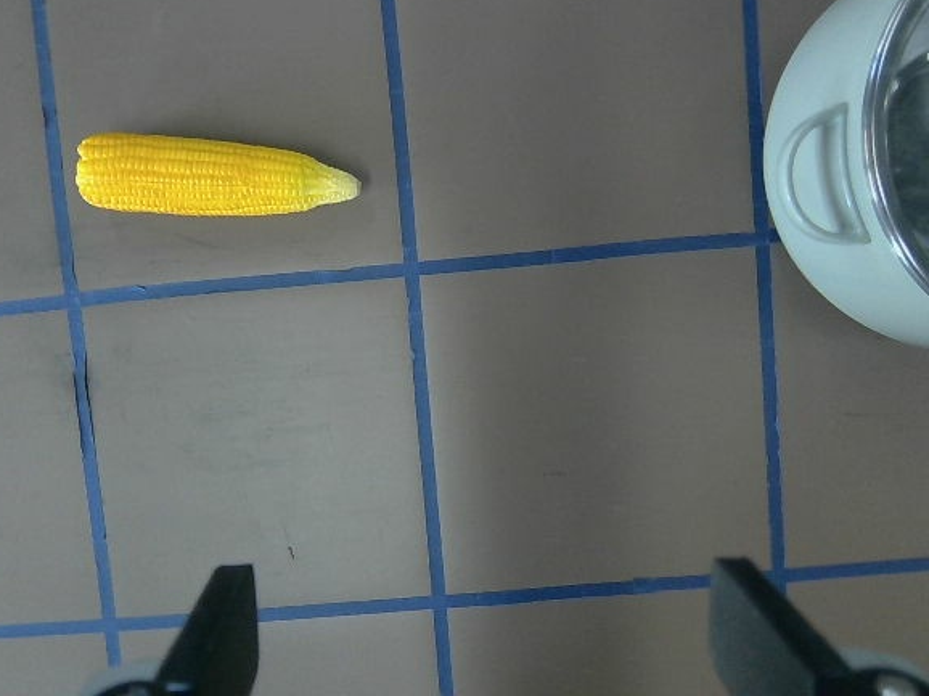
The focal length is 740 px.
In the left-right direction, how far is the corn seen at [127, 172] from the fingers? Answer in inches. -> Measured sideways from the fingers, the position of the corn seen at [127, 172] is 7.7 inches left.
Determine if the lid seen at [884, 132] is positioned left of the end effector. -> no
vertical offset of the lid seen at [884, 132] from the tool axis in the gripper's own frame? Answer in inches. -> The up/down offset of the lid seen at [884, 132] from the tool axis, in the gripper's own frame, is 4.9 inches up.
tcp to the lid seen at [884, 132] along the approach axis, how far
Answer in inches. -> In the pointing direction, the distance still to close between the jaws and the lid seen at [884, 132] is 8.5 inches.
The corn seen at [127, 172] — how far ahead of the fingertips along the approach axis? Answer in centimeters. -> Along the gripper's pointing direction, the corn seen at [127, 172] lies ahead of the fingertips by 32.1 centimeters.
